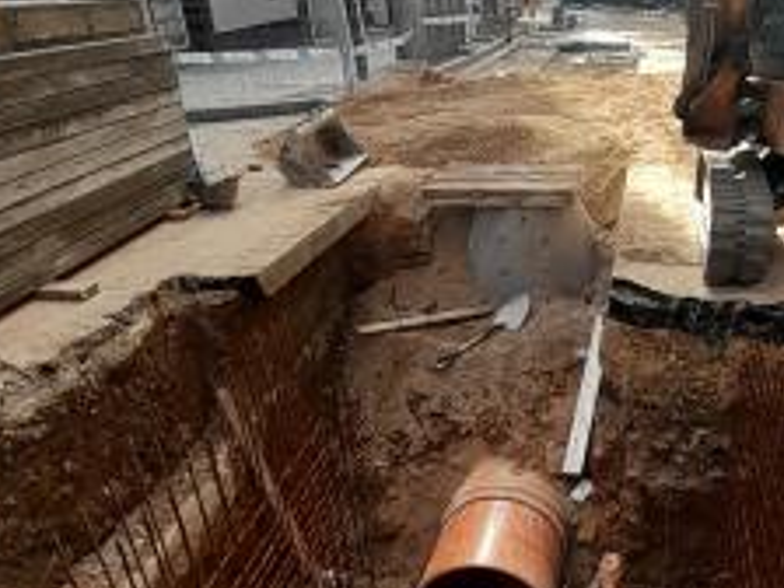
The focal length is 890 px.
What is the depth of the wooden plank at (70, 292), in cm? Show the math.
Endpoints: (33, 293), (99, 293)
Physical span ~ 36.7 cm
Span in pixels = 99 - 33 = 66 px
Distance from the camera = focal length * physical span / span in pixels = 890 * 36.7 / 66 = 494.9 cm
